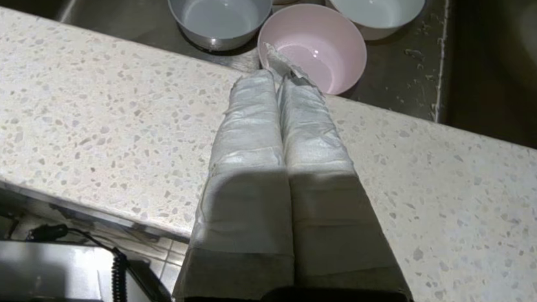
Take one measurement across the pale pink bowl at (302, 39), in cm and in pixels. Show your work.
True size ≈ 12.1 cm
Endpoints: (264, 24), (365, 66)
Size in pixels = √((365 - 264)² + (66 - 24)²) = 109 px
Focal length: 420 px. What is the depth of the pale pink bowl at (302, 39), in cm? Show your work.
Distance = focal length × true size / size in pixels = 420 × 12.1 / 109 = 46.6 cm
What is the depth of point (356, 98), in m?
0.480
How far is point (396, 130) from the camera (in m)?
0.228
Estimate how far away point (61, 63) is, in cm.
23.4
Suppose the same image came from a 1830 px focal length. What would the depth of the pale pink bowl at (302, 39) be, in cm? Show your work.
Distance = focal length × true size / size in pixels = 1830 × 12.1 / 109 = 203.1 cm
